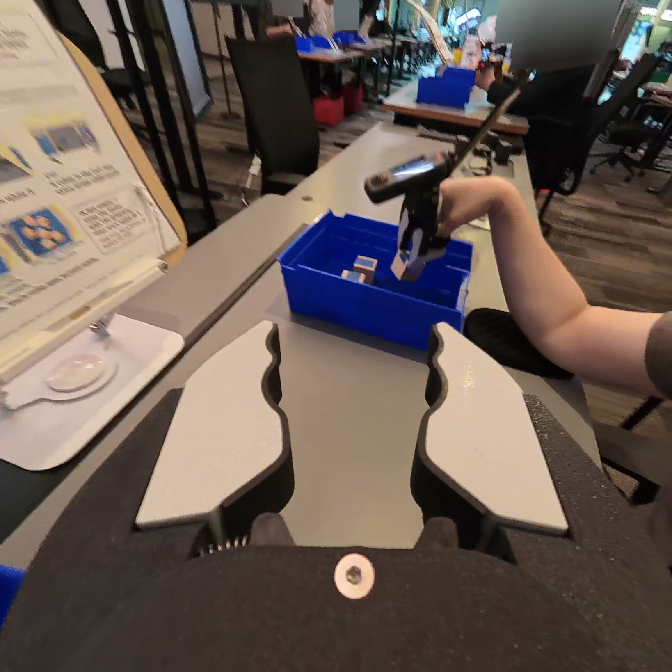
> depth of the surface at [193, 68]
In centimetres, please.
~87.0 centimetres
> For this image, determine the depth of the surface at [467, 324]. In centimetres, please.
~55.9 centimetres
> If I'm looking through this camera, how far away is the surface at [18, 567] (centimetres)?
~30.4 centimetres
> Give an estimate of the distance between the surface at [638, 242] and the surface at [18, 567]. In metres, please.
~3.654 metres
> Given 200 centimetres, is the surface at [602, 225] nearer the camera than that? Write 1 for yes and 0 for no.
0
